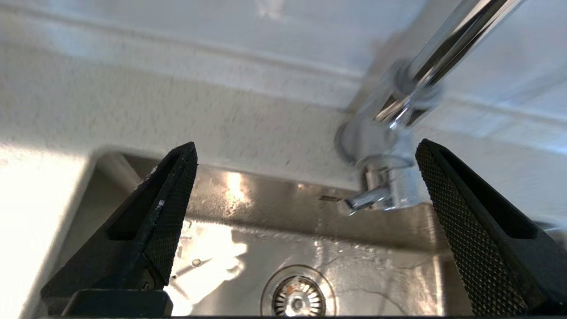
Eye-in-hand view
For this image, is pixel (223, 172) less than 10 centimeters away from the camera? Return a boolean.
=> false
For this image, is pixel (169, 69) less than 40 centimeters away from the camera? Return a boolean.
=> true
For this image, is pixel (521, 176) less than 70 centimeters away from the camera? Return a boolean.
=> true
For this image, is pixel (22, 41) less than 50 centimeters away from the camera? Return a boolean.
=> true
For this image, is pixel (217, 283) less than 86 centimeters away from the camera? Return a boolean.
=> true
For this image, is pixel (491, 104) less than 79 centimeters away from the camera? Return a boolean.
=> true
